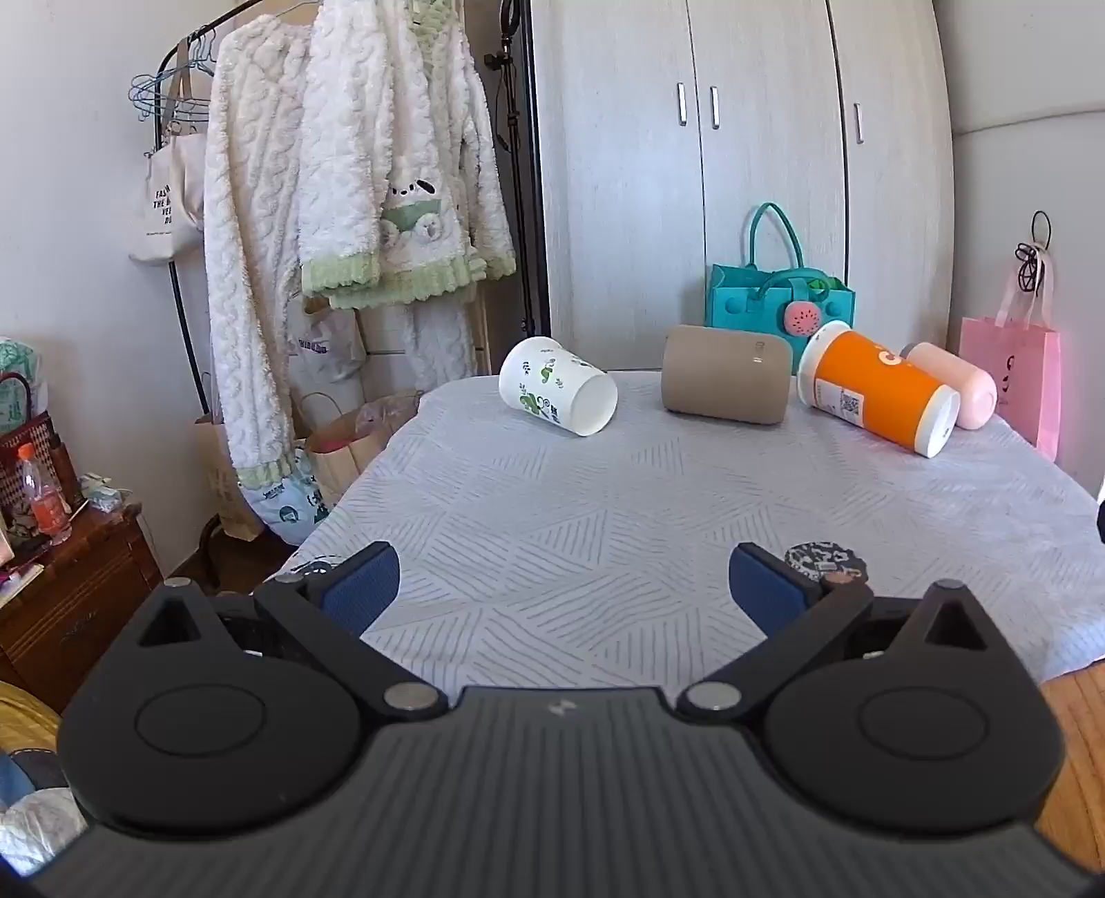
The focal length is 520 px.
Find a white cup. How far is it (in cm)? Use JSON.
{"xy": [546, 381], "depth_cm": 40.6}
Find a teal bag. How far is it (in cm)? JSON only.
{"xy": [746, 298], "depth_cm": 88.2}
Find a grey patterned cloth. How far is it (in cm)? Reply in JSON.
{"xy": [558, 559], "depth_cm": 26.8}
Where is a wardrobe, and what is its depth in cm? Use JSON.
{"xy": [681, 113], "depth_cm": 92.8}
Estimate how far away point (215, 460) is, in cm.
111.4
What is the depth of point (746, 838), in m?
0.04
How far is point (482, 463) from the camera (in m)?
0.38
